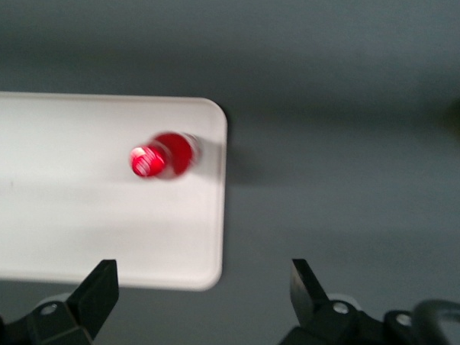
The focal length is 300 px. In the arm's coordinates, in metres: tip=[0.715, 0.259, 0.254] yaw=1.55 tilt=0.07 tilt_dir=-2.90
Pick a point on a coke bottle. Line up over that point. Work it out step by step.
Coke bottle: at (163, 158)
Going straight down, the gripper lands at: (217, 190)
Error right in the image ≈ -0.036 m
Error up in the image ≈ 0.053 m
Image right, in the arm's axes = (cos(yaw), sin(yaw)) = (cos(1.55), sin(1.55)) = (0.021, 1.000)
Image up, in the arm's axes = (-sin(yaw), cos(yaw)) = (-1.000, 0.021)
Move = error right · image right + error up · image up = -0.036 · (0.021, 1.000) + 0.053 · (-1.000, 0.021) = (-0.054, -0.035) m
Target = tip + move = (0.715, 0.259) + (-0.054, -0.035) = (0.661, 0.224) m
Distance to move = √((-0.054)² + (-0.035)²) = 0.064 m
Lined up to begin with (within 0.02 m)? 0.064 ≥ 0.02, so no
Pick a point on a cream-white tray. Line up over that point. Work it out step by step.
Cream-white tray: at (64, 210)
Going straight down, the gripper lands at: (217, 190)
Error right in the image ≈ -0.220 m
Error up in the image ≈ -0.026 m
Image right, in the arm's axes = (cos(yaw), sin(yaw)) = (cos(1.55), sin(1.55)) = (0.021, 1.000)
Image up, in the arm's axes = (-sin(yaw), cos(yaw)) = (-1.000, 0.021)
Move = error right · image right + error up · image up = -0.220 · (0.021, 1.000) + (-0.026) · (-1.000, 0.021) = (0.021, -0.221) m
Target = tip + move = (0.715, 0.259) + (0.021, -0.221) = (0.736, 0.038) m
Distance to move = √(0.021² + (-0.221)²) = 0.222 m
Lined up to begin with (within 0.02 m)? 0.222 ≥ 0.02, so no
